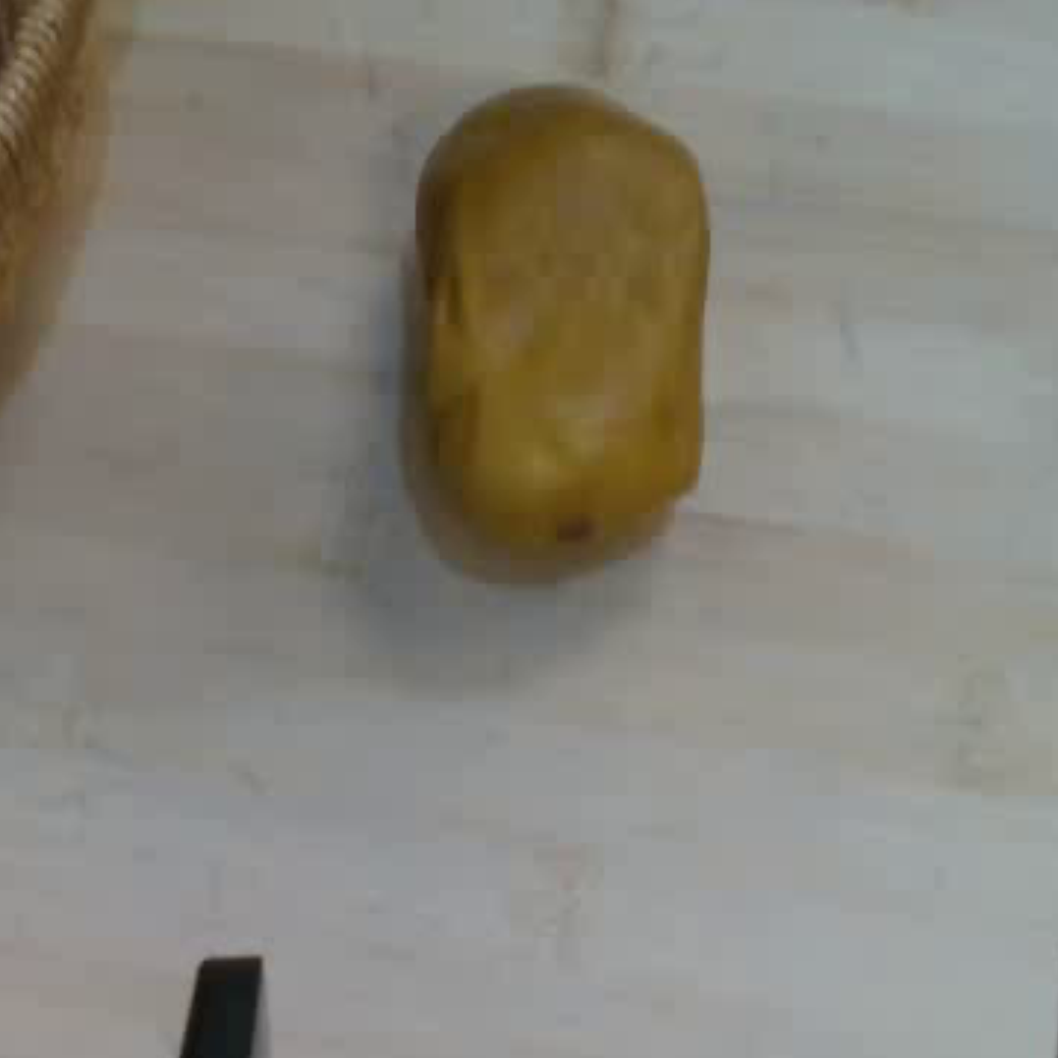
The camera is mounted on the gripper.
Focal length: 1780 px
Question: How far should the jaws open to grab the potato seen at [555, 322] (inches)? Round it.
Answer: 2 inches.

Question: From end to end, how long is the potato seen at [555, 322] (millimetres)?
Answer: 92 millimetres.

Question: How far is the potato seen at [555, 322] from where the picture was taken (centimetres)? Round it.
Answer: 33 centimetres.

